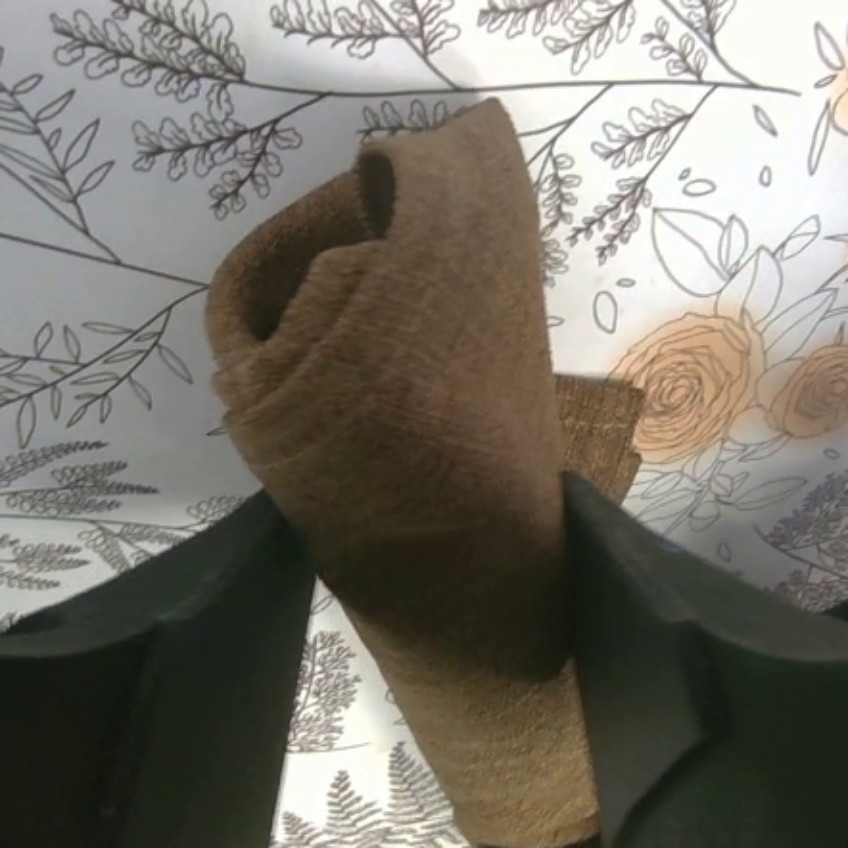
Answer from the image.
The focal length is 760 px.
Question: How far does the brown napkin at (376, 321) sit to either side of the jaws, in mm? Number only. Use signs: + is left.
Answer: 7

